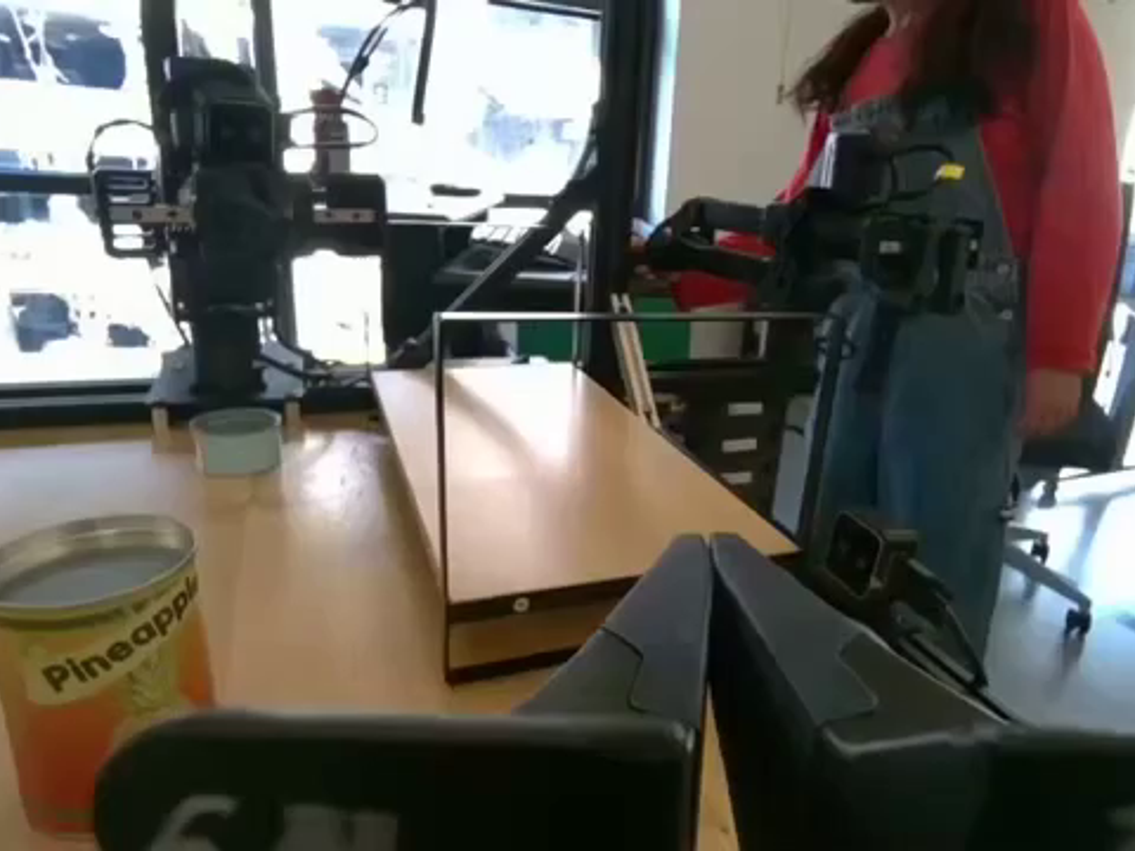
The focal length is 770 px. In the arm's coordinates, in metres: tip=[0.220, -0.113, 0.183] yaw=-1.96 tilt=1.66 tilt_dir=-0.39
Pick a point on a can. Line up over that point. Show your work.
Can: at (86, 589)
Spot straight below the gripper: below the picture
Offset right in the picture ~ -0.192 m
Offset up in the picture ~ 0.139 m
Picture right, in the arm's axes = (cos(yaw), sin(yaw)) = (cos(-1.96), sin(-1.96)) = (-0.379, -0.925)
Picture up, in the arm's axes = (-sin(yaw), cos(yaw)) = (0.925, -0.379)
Move = offset right * picture right + offset up * picture up = -0.192 * (-0.379, -0.925) + 0.139 * (0.925, -0.379) = (0.201, 0.125) m
New position = tip + move = (0.220, -0.113) + (0.201, 0.125) = (0.421, 0.012) m
Distance to move = sqrt(0.201**2 + 0.125**2) = 0.237 m
Lined up to begin with (within 0.02 m)? 0.237 >= 0.02, so no
